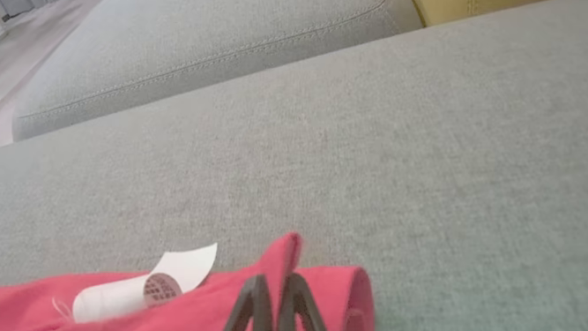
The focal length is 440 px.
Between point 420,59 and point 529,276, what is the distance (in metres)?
0.178

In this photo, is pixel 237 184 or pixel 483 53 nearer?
pixel 237 184

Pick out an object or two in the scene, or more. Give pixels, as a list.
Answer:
- white tag (142, 286)

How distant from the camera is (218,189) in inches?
8.51

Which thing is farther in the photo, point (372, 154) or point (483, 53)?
point (483, 53)

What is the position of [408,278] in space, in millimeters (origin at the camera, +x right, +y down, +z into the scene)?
(39, 38, 146)

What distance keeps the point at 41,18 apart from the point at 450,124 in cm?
370.8

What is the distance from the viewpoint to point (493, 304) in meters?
0.132

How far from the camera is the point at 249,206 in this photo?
0.198 m

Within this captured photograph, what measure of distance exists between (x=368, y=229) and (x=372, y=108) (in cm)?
9.3

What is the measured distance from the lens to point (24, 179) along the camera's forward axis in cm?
29.8

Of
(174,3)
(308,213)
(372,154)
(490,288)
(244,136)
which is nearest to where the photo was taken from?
(490,288)

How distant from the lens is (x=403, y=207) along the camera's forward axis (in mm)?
175

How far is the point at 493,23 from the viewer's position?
12.22 inches

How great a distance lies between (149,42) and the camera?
0.577m

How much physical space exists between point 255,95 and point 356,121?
9.2cm

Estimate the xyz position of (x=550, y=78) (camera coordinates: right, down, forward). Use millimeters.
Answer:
(125, -41, 228)

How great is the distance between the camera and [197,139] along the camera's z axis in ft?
0.885
